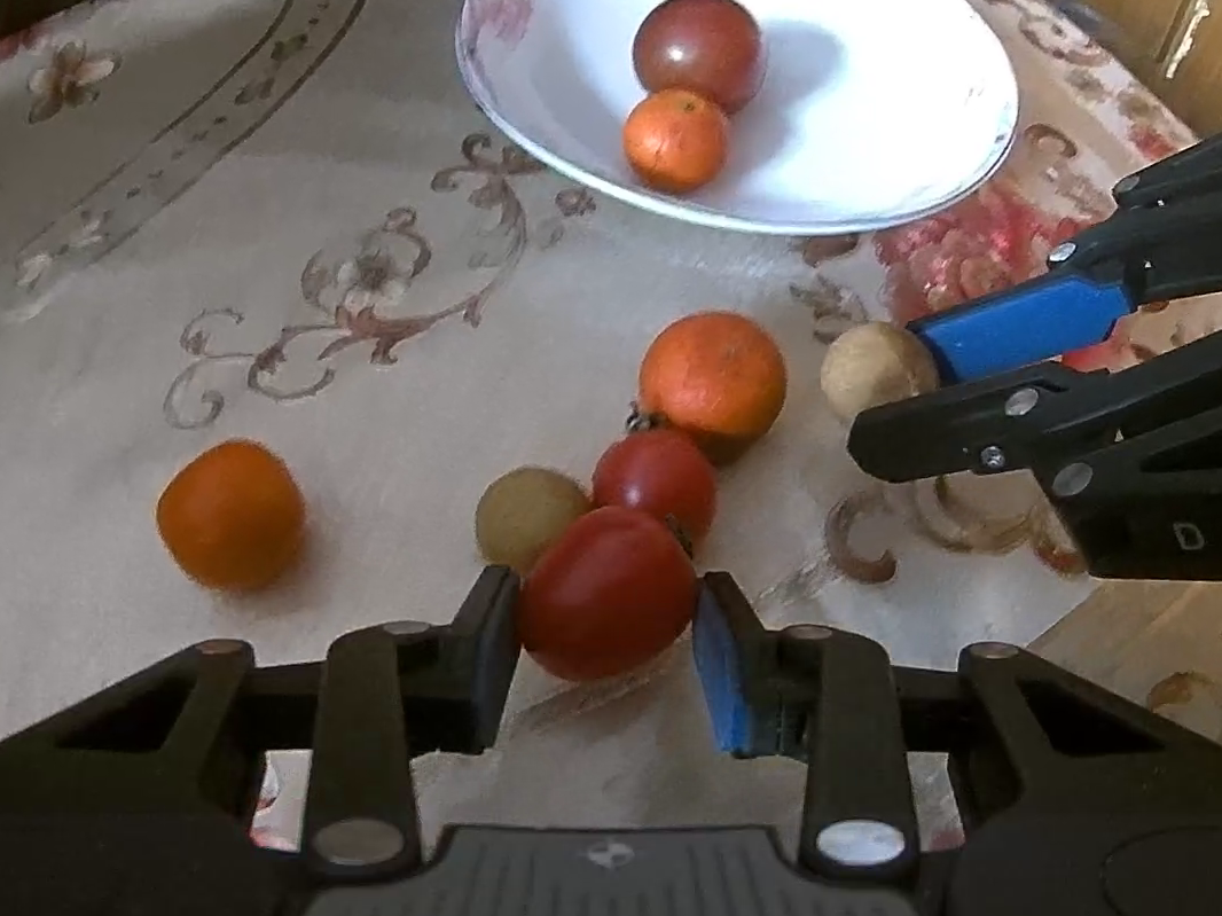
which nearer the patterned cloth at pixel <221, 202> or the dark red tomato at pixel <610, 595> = dark red tomato
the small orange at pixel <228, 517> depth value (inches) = 6.5
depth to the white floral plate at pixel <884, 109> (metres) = 0.276
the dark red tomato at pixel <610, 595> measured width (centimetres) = 3.3
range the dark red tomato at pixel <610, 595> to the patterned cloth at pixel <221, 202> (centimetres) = 18.9
